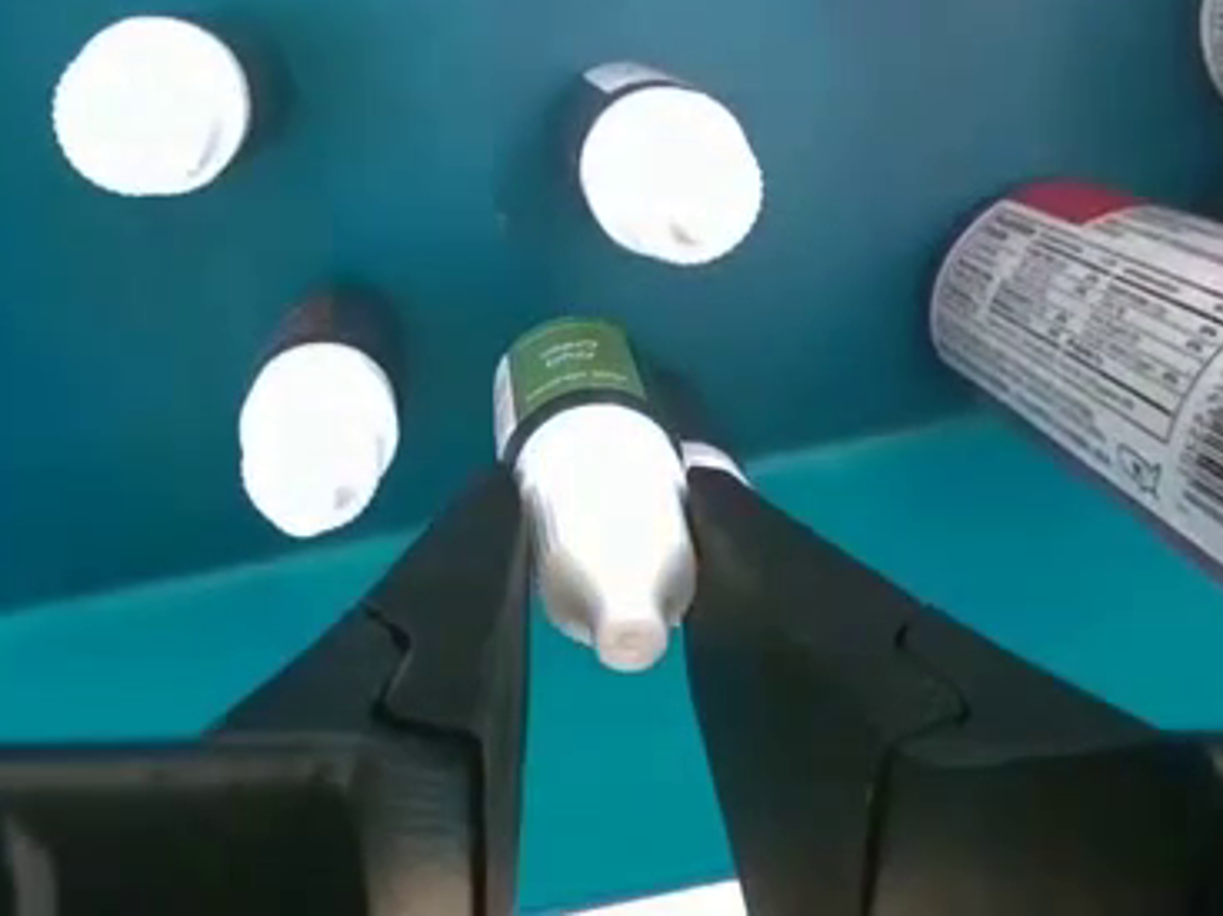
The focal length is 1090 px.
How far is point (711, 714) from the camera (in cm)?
9.2
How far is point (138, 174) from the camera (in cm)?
10.9
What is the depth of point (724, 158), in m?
0.111
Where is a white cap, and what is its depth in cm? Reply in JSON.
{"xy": [148, 111], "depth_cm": 10.8}
